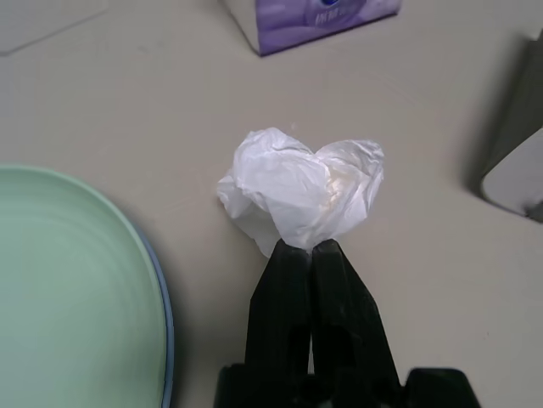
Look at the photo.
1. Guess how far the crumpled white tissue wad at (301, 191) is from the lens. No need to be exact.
Looks like 4 inches.
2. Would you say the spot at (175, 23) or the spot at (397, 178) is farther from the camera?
It's the spot at (175, 23).
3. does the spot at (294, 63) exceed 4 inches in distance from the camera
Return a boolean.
true
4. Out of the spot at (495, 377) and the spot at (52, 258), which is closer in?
Looks like the spot at (495, 377).
